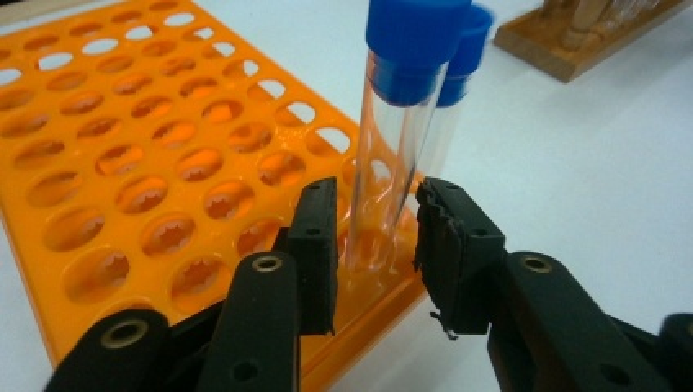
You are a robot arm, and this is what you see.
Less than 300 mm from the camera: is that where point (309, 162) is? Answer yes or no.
yes
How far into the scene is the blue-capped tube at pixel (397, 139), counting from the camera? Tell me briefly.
Depth: 65 mm.
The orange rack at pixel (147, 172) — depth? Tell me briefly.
Roughly 133 mm.
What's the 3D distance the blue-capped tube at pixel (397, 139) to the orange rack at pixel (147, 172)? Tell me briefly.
About 108 mm.
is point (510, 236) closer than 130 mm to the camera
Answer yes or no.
no
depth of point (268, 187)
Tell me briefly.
I'd estimate 129 mm.
